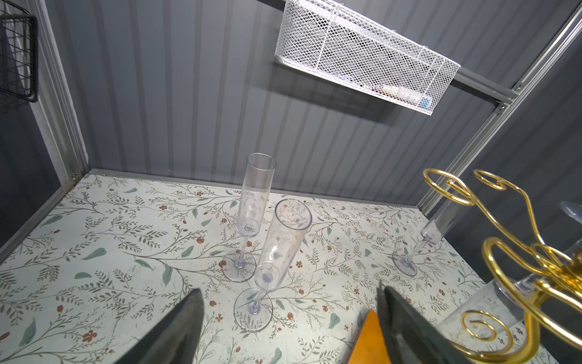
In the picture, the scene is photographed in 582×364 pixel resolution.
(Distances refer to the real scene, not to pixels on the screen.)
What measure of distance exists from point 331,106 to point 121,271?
1.899 feet

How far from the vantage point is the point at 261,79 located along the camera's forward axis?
498 millimetres

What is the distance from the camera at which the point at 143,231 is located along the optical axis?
1.398 feet

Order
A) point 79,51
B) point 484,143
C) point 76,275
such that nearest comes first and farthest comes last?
point 76,275, point 79,51, point 484,143

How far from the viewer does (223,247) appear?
45.5 centimetres

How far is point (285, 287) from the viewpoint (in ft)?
1.399

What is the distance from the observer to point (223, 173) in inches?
24.88

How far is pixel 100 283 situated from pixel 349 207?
647 mm

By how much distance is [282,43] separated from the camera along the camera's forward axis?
379 mm

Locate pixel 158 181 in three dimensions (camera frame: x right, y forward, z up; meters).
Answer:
(-0.357, 0.547, 0.003)

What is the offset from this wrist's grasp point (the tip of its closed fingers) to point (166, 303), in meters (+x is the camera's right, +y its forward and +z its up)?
(-0.210, 0.249, -0.140)

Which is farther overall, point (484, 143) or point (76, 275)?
point (484, 143)

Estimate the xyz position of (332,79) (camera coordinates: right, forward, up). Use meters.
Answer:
(0.081, 0.403, 0.191)

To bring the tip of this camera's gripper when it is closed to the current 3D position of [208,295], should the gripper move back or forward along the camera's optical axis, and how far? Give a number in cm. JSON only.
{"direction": "forward", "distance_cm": 27.8}

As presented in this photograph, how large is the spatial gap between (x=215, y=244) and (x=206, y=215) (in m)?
0.086

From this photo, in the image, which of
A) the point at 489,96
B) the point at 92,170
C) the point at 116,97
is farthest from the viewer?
the point at 489,96

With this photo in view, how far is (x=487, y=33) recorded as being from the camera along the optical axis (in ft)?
1.762

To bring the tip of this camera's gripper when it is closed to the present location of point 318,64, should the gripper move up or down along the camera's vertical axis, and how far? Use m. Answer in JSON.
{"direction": "up", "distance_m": 0.258}

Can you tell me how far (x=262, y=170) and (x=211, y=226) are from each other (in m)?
0.272

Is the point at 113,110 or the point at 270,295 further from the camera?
the point at 113,110

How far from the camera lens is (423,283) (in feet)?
1.796

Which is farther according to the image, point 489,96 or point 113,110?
point 489,96

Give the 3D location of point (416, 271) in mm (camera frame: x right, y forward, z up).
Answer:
(351, 572, -234)

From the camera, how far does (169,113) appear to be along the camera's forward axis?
0.501 meters

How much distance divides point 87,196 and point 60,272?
0.178m

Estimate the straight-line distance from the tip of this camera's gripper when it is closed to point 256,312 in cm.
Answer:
33.2

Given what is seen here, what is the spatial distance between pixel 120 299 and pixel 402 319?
0.427 meters
